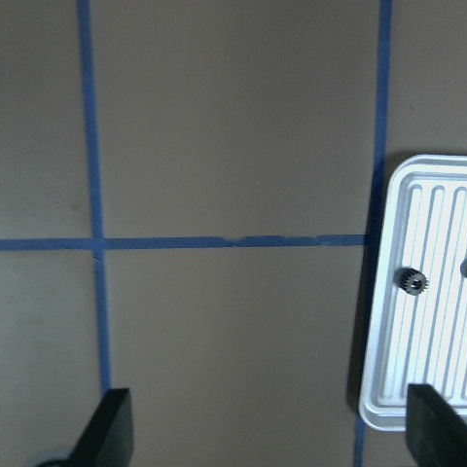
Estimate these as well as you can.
Operator: What is the current distance between the fingertips and the ribbed metal tray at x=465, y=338? A rough figure will do. Write numbers in words.
Robot: thirty-four centimetres
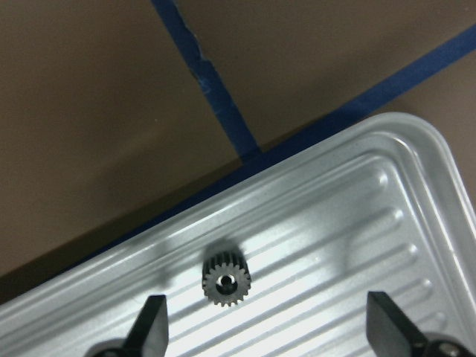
Operator: What is the current distance between the fingertips and the ribbed metal tray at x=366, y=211? A rough figure will do. Write numbers in words.
Robot: six centimetres
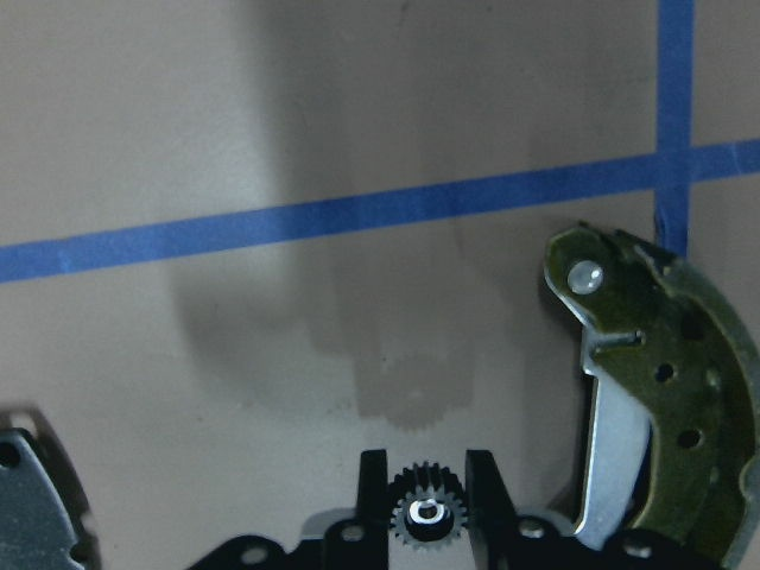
Operator: What is the current distance between the fingertips and the bearing gear? A rough figure will do. Write numbers in words.
Robot: one centimetre
